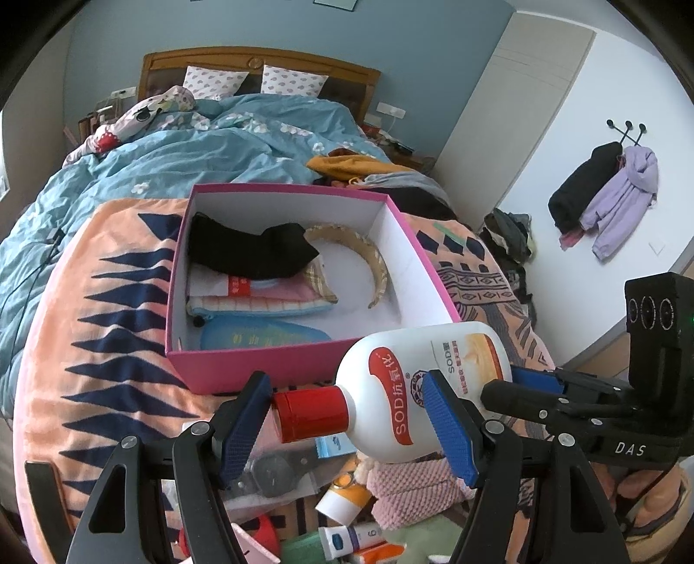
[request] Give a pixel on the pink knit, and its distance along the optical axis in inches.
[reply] (x=411, y=481), 7.4 in
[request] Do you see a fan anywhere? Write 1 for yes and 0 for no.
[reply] 0
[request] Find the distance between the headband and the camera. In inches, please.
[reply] 17.1
